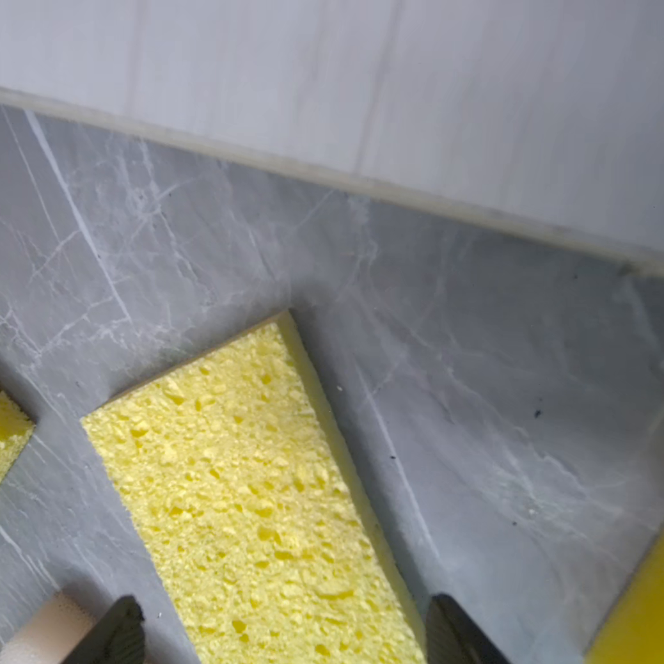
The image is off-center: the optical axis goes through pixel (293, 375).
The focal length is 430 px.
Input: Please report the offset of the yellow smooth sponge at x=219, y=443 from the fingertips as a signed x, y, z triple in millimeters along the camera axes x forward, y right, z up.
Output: (40, -19, 30)
